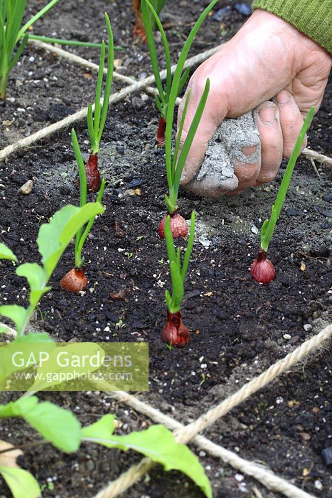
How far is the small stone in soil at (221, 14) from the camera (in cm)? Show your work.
Edges: (214, 20), (230, 6)
True size: about 2.3 cm
Size in pixels = sqrt((230 - 214)^2 + (20 - 6)^2) = 21 px
Focal length: about 1270 px
Depth = focal length * true size / size in pixels = 1270 * 2.3 / 21 = 139.1 cm
